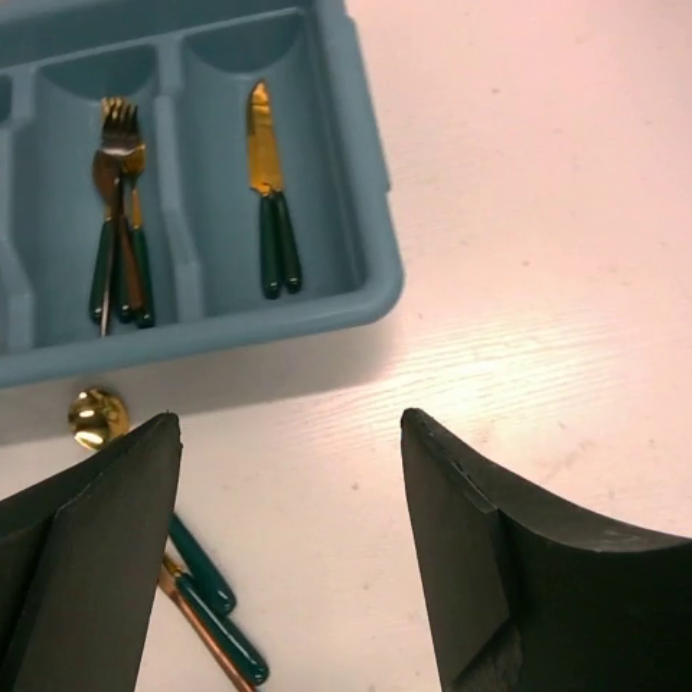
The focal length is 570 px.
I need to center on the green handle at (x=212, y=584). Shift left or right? From what I can see, left.
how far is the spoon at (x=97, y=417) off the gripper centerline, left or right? 143 millimeters to the left, more or less.
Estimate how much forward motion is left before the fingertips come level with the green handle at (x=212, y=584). I'd say 38 millimeters.
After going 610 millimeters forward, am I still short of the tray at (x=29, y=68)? No.
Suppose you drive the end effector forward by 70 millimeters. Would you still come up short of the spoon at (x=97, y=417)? Yes.
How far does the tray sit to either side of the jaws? About 216 millimeters to the left, I think.
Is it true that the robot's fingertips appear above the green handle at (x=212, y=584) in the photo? Yes.
